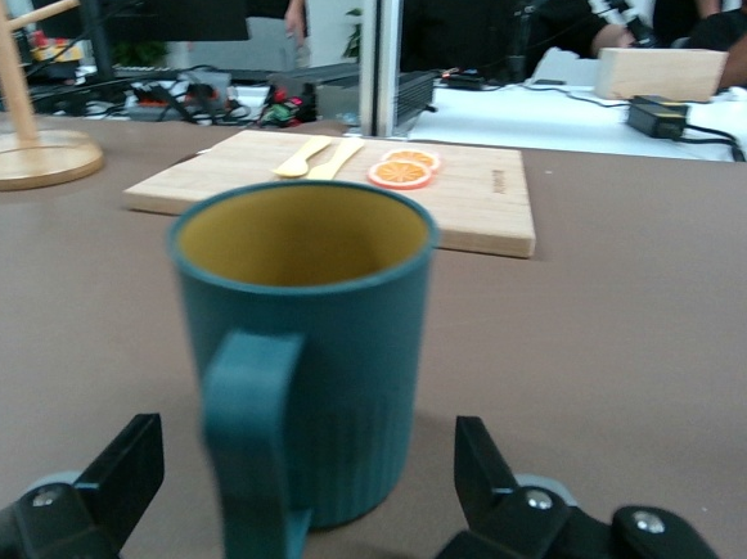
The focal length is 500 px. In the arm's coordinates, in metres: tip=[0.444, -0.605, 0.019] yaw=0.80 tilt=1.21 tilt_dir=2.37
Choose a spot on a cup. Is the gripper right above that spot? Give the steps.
Cup: pixel (349, 328)
Going straight down, the gripper lands at: (310, 497)
Gap right in the picture ≈ 0.013 m
Gap up in the picture ≈ -0.013 m, ignoring height (the point only appears above the landing spot because of the viewpoint)
Picture right, in the arm's axes = (cos(yaw), sin(yaw)) = (cos(0.80), sin(0.80)) = (0.697, 0.717)
Picture up, in the arm's axes = (-sin(yaw), cos(yaw)) = (-0.717, 0.697)
Move = gap right × picture right + gap up × picture up = 0.013 × (0.697, 0.717) + (-0.013) × (-0.717, 0.697) = (0.018, 0.000) m
Target = tip + move = (0.444, -0.605) + (0.018, 0.000) = (0.462, -0.605) m
Length of the move = √(0.018² + 0.000²) = 0.018 m
Lined up (within 0.02 m)? 0.018 < 0.02, so yes
